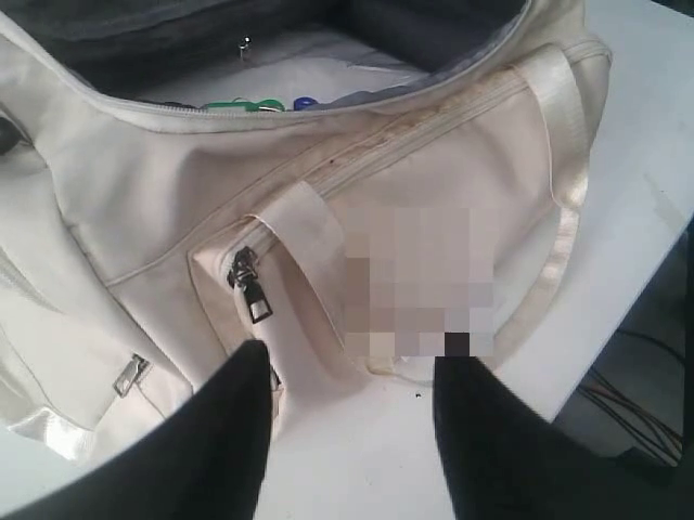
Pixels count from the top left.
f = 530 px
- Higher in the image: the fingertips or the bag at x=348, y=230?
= the bag at x=348, y=230
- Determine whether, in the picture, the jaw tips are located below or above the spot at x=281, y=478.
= above
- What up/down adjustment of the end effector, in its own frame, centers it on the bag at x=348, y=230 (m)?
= down by 0.027
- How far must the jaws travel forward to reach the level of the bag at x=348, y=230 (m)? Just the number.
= 0.171
